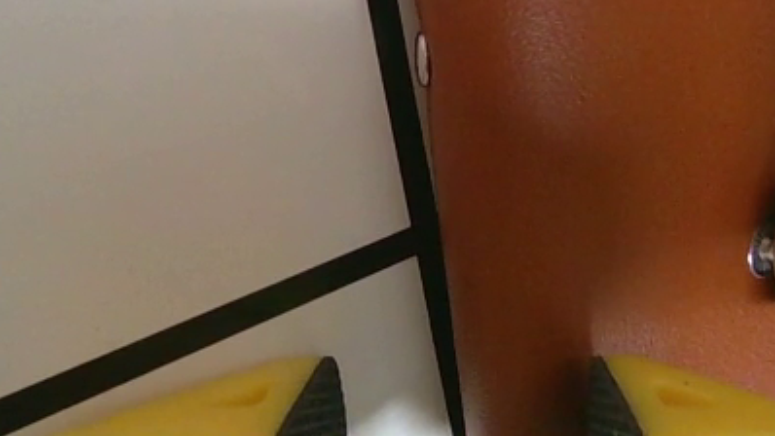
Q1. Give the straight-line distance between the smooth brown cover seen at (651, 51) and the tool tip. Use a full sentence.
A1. The separation between the fingertips and the smooth brown cover measures 0.046 m.

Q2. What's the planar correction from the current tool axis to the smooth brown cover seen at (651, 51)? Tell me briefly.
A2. Shift 0.021 m right and 0.040 m up.

